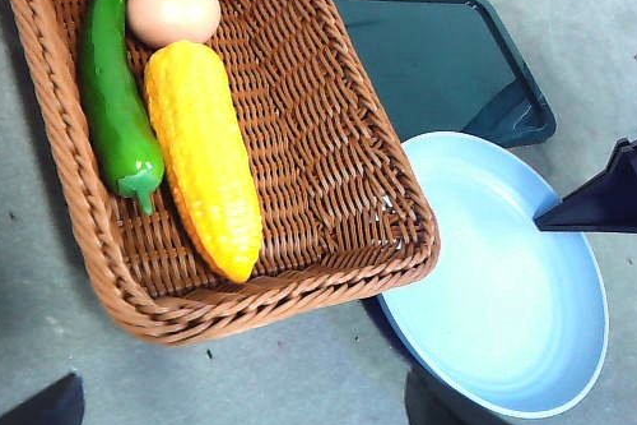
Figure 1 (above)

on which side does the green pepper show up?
left
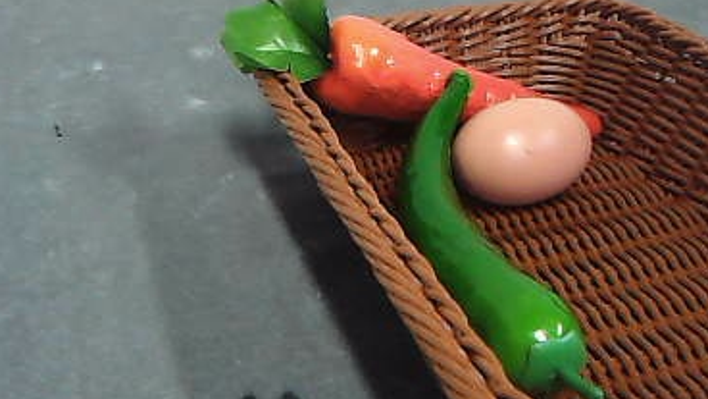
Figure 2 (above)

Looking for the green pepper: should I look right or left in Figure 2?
right
